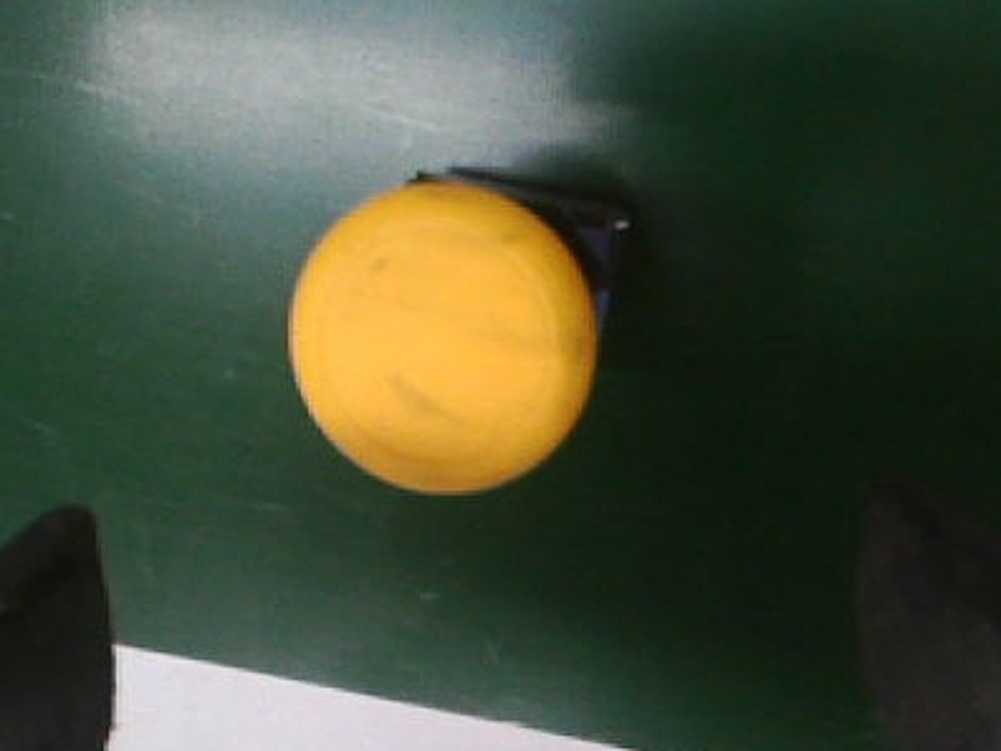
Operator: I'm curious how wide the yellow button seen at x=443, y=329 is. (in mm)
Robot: 36 millimeters
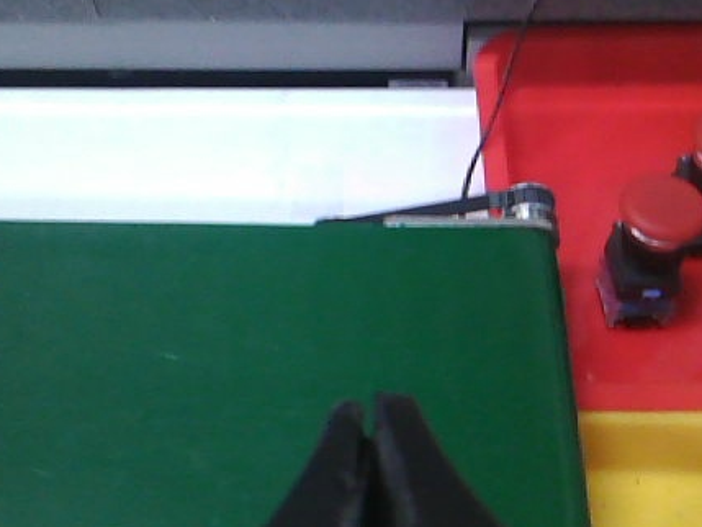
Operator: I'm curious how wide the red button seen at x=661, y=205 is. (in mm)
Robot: 38 millimeters
